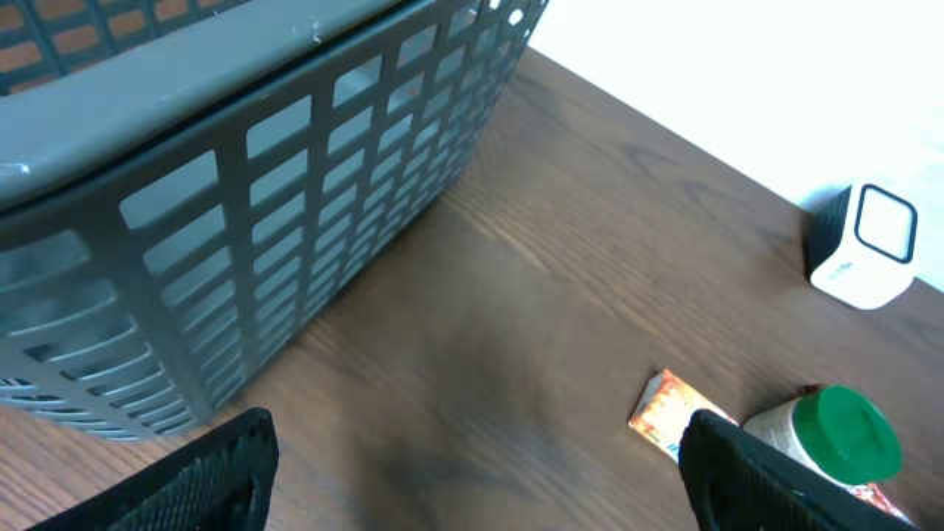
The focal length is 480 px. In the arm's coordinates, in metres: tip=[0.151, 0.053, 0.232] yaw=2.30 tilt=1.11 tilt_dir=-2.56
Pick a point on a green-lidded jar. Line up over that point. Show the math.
Green-lidded jar: at (828, 428)
Spot straight below the gripper: below the picture
Error right in the picture ≈ 0.302 m
Error up in the picture ≈ 0.075 m
Picture right, in the arm's axes = (cos(yaw), sin(yaw)) = (cos(2.30), sin(2.30)) = (-0.666, 0.746)
Picture up, in the arm's axes = (-sin(yaw), cos(yaw)) = (-0.746, -0.666)
Move = error right × picture right + error up × picture up = 0.302 × (-0.666, 0.746) + 0.075 × (-0.746, -0.666) = (-0.257, 0.175) m
New position = tip + move = (0.151, 0.053) + (-0.257, 0.175) = (-0.106, 0.228) m
Length of the move = √((-0.257)² + 0.175²) = 0.311 m
Lined up before moving (within 0.02 m)? 0.311 ≥ 0.02, so no
